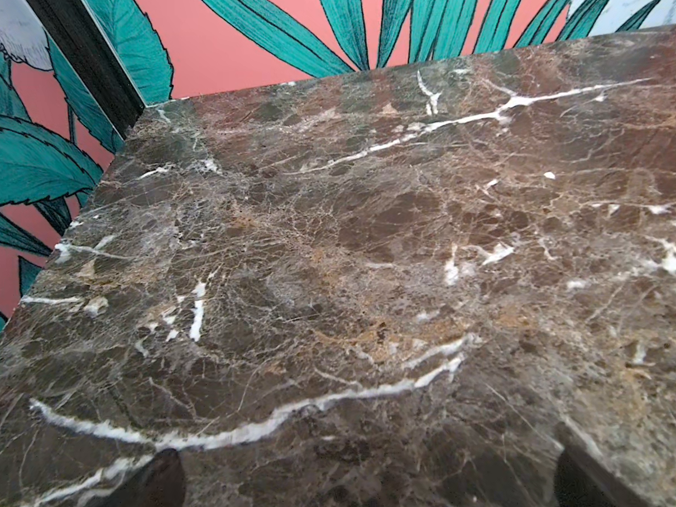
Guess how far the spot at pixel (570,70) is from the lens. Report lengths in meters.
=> Roughly 0.30 m
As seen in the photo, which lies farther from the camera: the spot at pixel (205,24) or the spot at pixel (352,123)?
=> The spot at pixel (205,24)
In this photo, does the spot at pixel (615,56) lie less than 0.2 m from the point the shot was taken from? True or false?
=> False
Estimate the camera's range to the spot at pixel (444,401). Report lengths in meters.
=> Roughly 0.17 m
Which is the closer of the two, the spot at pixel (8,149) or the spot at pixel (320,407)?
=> The spot at pixel (320,407)
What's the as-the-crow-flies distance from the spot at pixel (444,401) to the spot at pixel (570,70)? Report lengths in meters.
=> Roughly 0.29 m
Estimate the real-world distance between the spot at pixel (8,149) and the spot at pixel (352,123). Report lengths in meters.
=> Roughly 0.28 m
